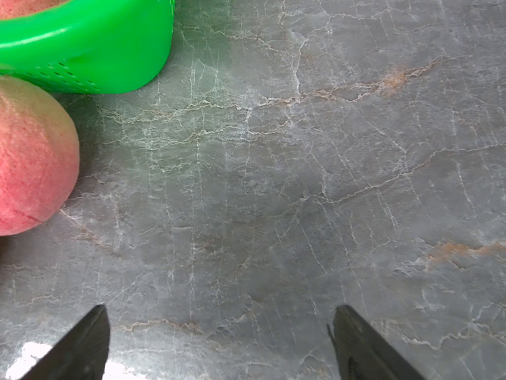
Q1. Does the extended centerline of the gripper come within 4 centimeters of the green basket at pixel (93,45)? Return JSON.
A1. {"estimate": false}

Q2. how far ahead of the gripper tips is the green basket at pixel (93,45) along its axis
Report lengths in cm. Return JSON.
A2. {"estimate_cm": 4.1}

